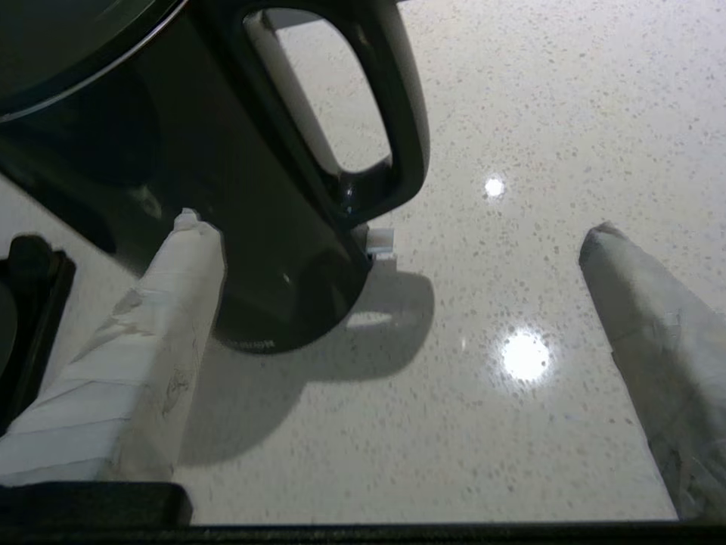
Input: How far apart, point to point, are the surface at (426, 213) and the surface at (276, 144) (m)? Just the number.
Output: 0.172
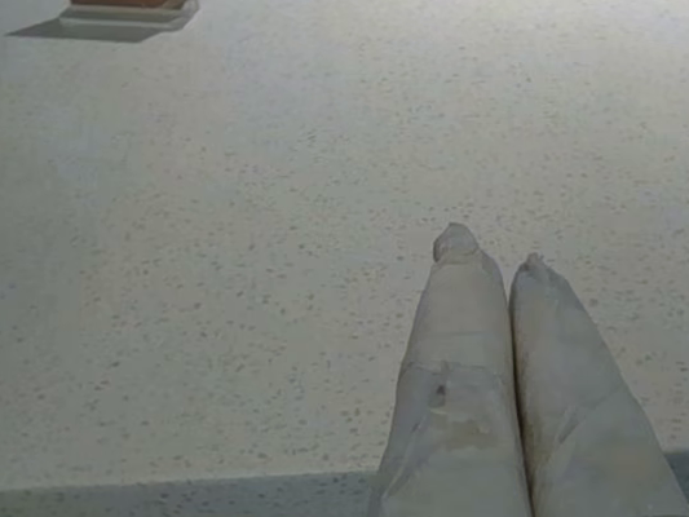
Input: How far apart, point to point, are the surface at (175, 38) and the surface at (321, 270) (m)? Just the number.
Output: 0.302
